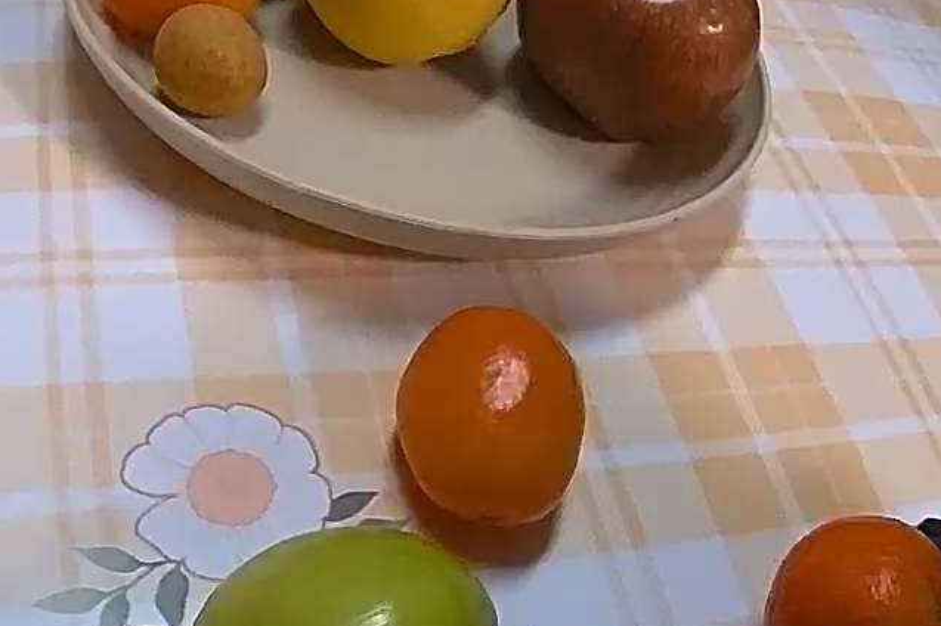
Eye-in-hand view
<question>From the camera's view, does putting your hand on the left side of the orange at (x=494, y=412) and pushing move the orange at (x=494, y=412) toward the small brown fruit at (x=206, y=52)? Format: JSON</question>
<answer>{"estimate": "no"}</answer>
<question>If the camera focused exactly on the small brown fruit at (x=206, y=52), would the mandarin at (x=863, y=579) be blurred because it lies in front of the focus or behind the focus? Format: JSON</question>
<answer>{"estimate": "in front of the focus"}</answer>
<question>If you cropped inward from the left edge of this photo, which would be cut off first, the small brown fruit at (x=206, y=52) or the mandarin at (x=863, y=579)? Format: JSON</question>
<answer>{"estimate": "the small brown fruit"}</answer>
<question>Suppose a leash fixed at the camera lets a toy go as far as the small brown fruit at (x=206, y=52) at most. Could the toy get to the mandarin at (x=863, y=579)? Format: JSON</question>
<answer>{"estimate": "yes"}</answer>
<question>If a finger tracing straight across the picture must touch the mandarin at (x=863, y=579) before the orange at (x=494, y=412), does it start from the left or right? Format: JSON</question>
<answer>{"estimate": "right"}</answer>
